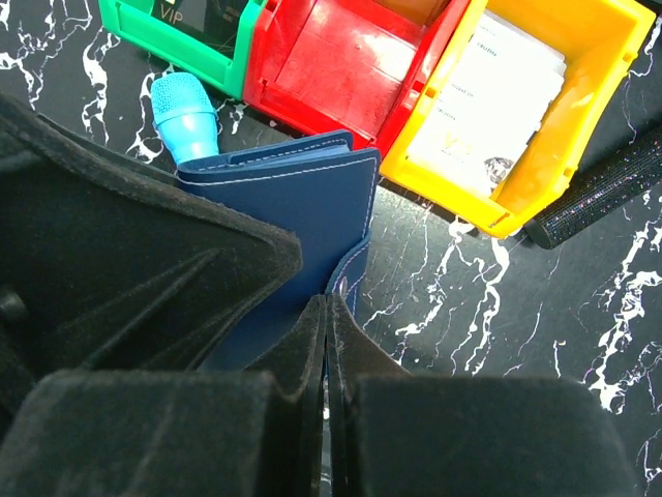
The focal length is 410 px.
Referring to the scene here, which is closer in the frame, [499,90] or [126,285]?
[126,285]

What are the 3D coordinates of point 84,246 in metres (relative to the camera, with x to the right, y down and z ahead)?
(-0.049, -0.001, 0.080)

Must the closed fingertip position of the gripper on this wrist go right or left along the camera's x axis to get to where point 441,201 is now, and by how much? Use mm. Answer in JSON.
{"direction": "right", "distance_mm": 90}

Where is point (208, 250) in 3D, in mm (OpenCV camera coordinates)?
(-31, -1, 103)

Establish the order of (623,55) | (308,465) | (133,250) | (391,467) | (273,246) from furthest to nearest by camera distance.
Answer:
(623,55) → (273,246) → (133,250) → (308,465) → (391,467)

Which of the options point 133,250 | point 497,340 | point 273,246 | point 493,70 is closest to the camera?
point 133,250

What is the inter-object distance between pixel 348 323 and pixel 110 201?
66 millimetres

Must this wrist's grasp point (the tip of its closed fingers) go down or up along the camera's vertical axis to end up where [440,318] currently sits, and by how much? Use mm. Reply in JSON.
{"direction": "down", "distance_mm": 40}

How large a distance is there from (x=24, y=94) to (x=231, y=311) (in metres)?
0.36

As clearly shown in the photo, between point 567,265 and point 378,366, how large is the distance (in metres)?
0.35

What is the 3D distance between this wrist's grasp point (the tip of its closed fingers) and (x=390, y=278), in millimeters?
224

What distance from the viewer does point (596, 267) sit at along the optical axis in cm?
37.0

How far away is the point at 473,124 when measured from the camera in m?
0.34

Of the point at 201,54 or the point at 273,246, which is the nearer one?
the point at 273,246

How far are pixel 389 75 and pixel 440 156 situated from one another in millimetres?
83

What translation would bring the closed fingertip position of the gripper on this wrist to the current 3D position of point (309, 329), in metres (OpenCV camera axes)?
(-0.004, 0.001, -0.042)

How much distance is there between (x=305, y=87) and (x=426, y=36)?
105mm

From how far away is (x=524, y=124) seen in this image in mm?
336

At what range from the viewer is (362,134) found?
31.1 centimetres

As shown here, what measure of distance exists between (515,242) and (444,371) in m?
0.13

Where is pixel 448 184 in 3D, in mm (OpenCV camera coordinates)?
(91, -53, 315)

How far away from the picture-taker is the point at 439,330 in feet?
1.22

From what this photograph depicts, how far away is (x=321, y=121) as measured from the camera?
1.024 feet

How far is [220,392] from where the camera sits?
3.3cm

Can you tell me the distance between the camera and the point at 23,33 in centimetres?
34.1

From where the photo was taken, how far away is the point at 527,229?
358 millimetres

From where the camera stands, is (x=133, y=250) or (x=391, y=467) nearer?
(x=391, y=467)
